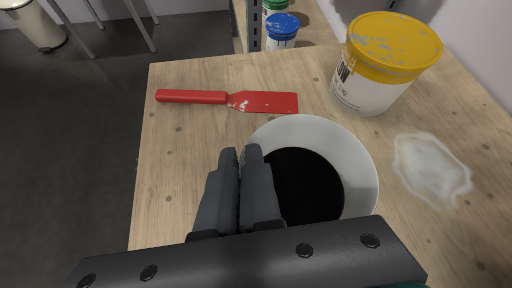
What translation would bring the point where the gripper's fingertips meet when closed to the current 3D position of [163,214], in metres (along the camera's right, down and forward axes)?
(-0.119, 0.085, 0.137)

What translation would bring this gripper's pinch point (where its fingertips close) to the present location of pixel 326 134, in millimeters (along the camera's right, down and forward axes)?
(69, -21, 24)

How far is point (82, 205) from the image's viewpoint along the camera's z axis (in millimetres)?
1177

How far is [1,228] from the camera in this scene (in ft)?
3.67

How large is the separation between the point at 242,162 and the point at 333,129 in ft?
0.26

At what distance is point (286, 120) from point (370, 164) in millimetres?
70

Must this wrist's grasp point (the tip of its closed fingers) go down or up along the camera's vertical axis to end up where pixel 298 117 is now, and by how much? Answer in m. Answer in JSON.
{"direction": "up", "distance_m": 0.035}

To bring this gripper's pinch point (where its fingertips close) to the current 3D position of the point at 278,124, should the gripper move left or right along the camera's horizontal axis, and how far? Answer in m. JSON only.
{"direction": "right", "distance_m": 0.028}

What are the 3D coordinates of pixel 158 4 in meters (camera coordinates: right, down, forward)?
(-0.928, -1.328, 1.984)

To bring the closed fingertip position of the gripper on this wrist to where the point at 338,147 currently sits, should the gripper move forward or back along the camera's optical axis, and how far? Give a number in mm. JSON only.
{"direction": "forward", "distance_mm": 24}

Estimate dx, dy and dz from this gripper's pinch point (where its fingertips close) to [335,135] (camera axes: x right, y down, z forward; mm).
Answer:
(75, -20, 19)

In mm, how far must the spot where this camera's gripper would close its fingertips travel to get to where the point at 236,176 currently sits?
39

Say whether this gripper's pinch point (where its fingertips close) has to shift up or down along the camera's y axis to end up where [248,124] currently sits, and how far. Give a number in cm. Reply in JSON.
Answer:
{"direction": "up", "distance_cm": 4.7}

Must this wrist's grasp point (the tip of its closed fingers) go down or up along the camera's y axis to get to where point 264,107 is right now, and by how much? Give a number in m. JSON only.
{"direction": "up", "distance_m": 0.079}

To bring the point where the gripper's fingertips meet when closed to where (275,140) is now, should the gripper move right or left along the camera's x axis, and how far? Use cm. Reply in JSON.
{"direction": "right", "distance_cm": 2.7}

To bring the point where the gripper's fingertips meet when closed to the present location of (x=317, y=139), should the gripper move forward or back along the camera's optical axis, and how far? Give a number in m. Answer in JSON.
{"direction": "forward", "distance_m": 0.034}

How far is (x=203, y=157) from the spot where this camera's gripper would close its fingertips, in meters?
0.19

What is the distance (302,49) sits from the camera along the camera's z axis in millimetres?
458

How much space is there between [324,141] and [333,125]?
0.02 meters

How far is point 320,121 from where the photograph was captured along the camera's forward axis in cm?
16.9
